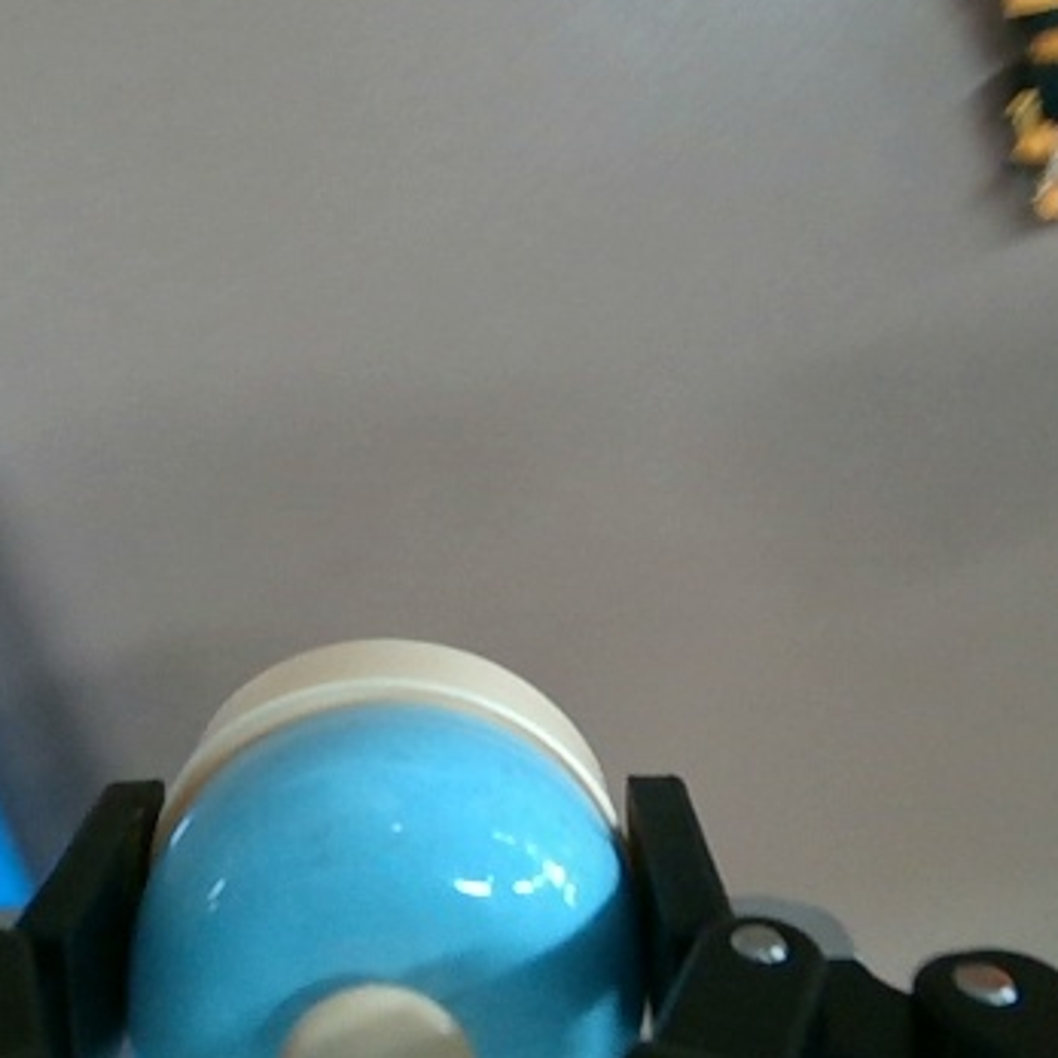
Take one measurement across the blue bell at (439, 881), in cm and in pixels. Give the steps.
True size ≈ 5.1 cm
Endpoints: (150, 881), (629, 881)
Size in the image = 629 − 150 = 479 px
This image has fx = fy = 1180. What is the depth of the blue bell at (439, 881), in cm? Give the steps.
Depth = focal length × true size ÷ size in the image = 1180 × 5.1 ÷ 479 = 12.6 cm
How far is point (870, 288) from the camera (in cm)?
32.2
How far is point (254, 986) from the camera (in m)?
0.11
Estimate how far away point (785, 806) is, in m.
0.35
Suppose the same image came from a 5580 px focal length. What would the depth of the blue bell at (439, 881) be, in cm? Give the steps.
Depth = focal length × true size ÷ size in the image = 5580 × 5.1 ÷ 479 = 59.4 cm
